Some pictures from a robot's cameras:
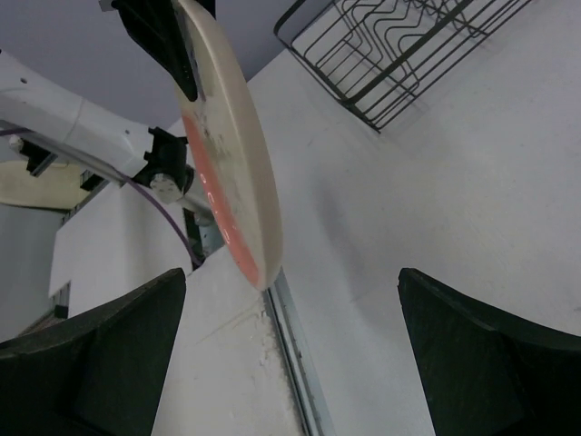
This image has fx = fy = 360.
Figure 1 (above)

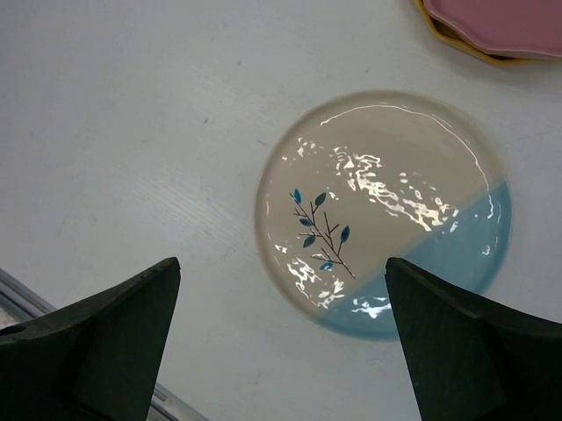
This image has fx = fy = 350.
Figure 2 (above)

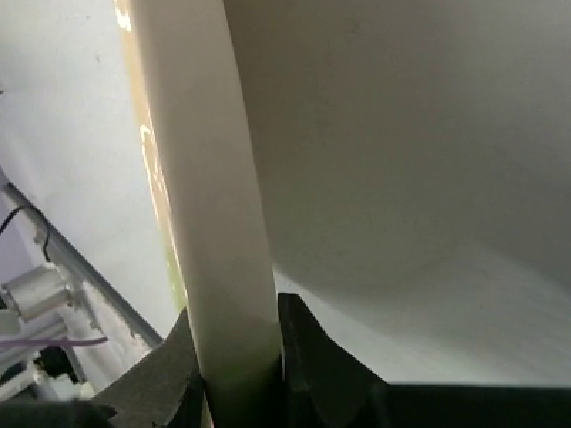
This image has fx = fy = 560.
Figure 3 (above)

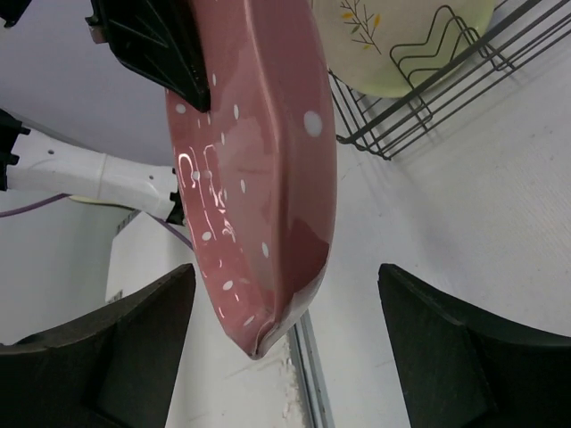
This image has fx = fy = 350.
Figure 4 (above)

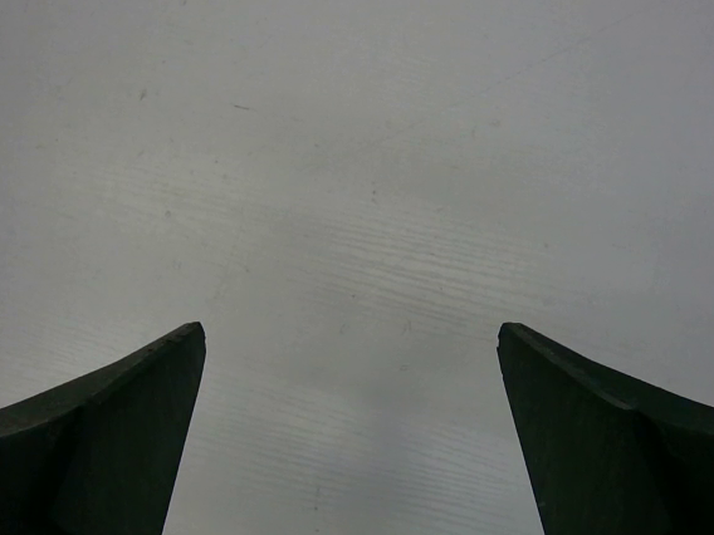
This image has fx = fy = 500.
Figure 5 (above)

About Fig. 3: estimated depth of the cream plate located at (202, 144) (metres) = 0.093
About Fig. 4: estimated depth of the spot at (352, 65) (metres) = 0.448
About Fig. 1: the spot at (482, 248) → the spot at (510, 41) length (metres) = 0.269
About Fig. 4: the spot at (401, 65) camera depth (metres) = 0.439
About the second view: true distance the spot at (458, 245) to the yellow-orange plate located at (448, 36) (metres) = 0.165
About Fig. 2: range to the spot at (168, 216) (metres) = 0.352
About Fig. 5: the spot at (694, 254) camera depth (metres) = 0.267
